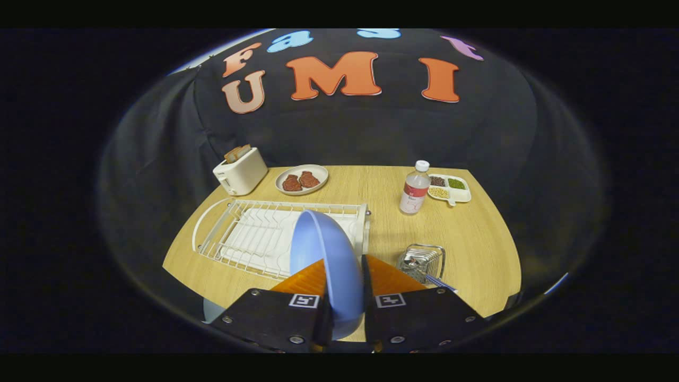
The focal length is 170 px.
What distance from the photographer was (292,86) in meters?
0.470

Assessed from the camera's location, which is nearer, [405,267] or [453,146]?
[405,267]

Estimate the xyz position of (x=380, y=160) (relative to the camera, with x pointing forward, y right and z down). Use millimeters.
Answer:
(665, 142, -171)

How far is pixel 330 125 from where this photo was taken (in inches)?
22.95

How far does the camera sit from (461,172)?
1.852ft

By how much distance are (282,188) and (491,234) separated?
0.694m

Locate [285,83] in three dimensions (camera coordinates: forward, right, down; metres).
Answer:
(0.464, -0.212, -0.470)

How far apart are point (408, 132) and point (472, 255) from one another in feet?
1.653

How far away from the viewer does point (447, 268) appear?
0.324 m

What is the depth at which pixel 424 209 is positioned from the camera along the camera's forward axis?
459mm

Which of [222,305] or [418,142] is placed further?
[418,142]

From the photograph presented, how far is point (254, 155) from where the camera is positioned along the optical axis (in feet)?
1.898

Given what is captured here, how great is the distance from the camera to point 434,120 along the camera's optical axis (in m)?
0.502

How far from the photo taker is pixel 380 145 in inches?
24.21

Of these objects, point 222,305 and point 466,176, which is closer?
point 222,305

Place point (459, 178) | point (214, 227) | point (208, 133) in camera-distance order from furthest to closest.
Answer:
point (208, 133), point (459, 178), point (214, 227)

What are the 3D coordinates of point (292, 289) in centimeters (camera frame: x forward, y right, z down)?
(8.4, -3.0, 6.1)

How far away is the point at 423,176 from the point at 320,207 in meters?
0.279

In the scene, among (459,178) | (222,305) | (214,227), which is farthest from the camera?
(459,178)

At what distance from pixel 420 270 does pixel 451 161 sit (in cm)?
53.7

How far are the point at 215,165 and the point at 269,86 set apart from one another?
63.4cm

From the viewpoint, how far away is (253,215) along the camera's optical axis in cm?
48.7

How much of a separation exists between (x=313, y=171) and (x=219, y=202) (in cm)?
42.3
